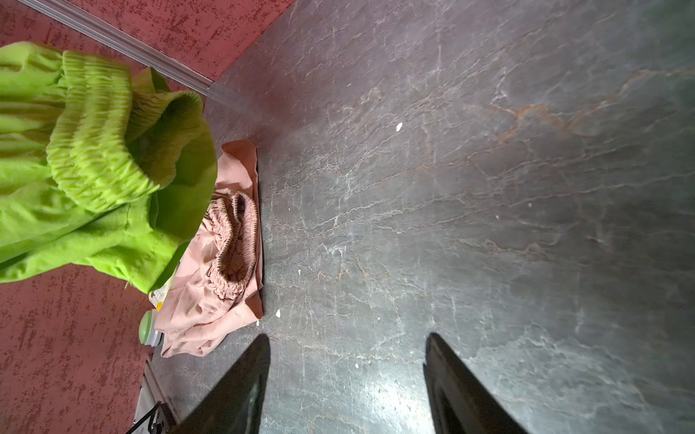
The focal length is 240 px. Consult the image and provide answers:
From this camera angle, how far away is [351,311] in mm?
225

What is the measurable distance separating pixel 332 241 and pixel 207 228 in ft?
0.761

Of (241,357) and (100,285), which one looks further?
(100,285)

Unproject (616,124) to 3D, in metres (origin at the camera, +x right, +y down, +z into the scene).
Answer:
(0.145, -0.043, 0.129)

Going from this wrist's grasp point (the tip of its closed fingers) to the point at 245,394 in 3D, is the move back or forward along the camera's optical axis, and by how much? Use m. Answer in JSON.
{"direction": "back", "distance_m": 0.021}

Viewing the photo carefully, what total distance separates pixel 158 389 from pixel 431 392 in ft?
2.309

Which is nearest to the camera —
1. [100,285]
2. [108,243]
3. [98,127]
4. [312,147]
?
[98,127]

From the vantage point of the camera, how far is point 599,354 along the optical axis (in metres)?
0.119

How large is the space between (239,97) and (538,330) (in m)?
0.584

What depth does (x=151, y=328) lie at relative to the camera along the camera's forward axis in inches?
22.59

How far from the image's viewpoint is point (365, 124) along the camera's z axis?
25.4 centimetres

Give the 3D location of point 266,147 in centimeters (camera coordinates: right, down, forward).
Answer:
(-12.4, -9.7, 39.6)

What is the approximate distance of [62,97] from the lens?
0.182 meters

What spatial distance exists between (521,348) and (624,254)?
6.8cm

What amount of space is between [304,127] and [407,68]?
0.153 meters

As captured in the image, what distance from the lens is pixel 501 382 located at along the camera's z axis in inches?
5.60

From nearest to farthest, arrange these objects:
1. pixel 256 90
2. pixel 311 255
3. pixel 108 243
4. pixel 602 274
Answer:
1. pixel 602 274
2. pixel 108 243
3. pixel 311 255
4. pixel 256 90

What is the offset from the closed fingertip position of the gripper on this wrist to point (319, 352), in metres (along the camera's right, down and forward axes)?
(-0.023, 0.081, 0.148)

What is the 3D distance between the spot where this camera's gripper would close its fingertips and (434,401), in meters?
0.036

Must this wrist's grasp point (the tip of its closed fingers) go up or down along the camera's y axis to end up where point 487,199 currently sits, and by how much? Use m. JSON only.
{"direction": "up", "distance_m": 0.058}

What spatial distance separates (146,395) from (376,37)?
0.854 metres

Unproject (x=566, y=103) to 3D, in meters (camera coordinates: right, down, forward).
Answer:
(0.133, -0.060, 0.145)

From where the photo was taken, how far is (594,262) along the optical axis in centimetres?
12.6

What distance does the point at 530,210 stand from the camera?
0.485 feet

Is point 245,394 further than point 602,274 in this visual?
No

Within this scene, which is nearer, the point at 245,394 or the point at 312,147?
the point at 245,394

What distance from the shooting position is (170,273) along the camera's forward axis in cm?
23.1
